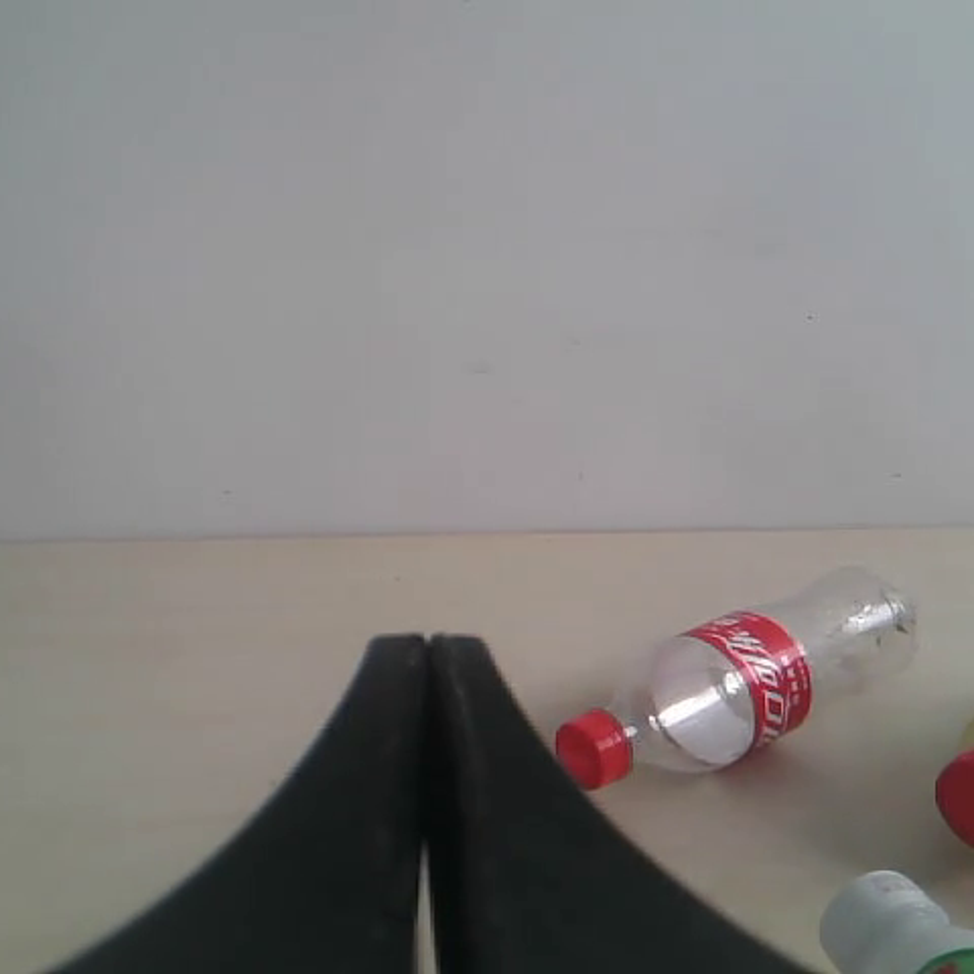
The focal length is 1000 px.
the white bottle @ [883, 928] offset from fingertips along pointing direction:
0.145m
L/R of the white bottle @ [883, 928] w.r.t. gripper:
Right
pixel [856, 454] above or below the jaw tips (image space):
Above
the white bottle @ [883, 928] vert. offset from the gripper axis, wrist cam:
Down: 0.185m
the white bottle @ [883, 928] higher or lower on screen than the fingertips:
Lower
